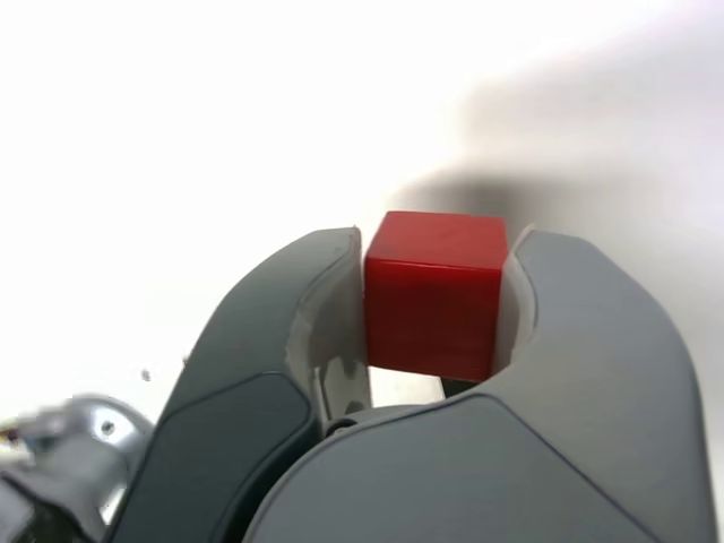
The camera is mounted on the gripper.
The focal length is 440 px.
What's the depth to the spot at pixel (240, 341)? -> 8.2 centimetres
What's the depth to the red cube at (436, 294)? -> 11.5 centimetres
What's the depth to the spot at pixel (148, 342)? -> 33.8 centimetres
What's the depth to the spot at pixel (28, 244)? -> 31.4 centimetres
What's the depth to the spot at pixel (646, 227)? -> 23.2 centimetres
